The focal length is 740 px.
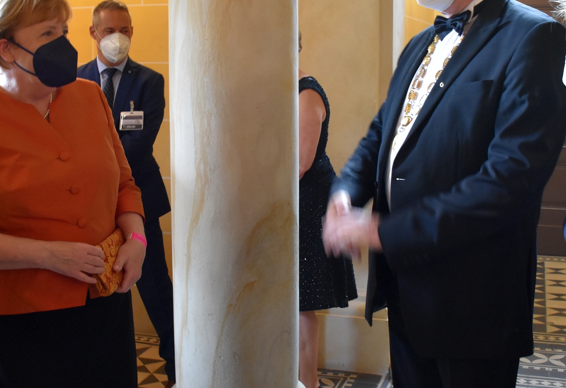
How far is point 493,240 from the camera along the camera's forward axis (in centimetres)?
194

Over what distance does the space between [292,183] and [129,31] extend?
2.03 m

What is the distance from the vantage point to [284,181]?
8.39ft

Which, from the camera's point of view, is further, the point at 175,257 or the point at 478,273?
the point at 175,257

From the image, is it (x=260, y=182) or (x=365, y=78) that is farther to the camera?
(x=365, y=78)

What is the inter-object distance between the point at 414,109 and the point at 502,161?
368 mm

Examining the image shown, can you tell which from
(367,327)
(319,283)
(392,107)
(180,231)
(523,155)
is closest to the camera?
(523,155)

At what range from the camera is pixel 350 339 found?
429 centimetres

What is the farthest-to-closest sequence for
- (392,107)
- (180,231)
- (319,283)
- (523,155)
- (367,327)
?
(367,327), (319,283), (180,231), (392,107), (523,155)

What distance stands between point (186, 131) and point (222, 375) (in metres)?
0.85

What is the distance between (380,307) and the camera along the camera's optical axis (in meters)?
2.22

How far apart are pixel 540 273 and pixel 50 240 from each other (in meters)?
5.71

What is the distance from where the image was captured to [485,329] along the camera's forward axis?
6.38ft

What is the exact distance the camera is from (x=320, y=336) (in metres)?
4.37

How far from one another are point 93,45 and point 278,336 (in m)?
2.90

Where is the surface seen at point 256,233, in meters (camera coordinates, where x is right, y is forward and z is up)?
(-0.09, 2.51, -0.13)

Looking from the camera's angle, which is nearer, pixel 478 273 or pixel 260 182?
pixel 478 273

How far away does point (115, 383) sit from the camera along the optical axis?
2.08 m

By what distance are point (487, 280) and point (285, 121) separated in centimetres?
91

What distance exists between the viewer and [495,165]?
71.9 inches

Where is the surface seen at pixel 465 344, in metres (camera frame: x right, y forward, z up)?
(0.47, 1.95, -0.39)

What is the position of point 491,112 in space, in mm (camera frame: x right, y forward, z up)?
(530, 1900, 207)

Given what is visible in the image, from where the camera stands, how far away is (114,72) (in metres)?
4.24
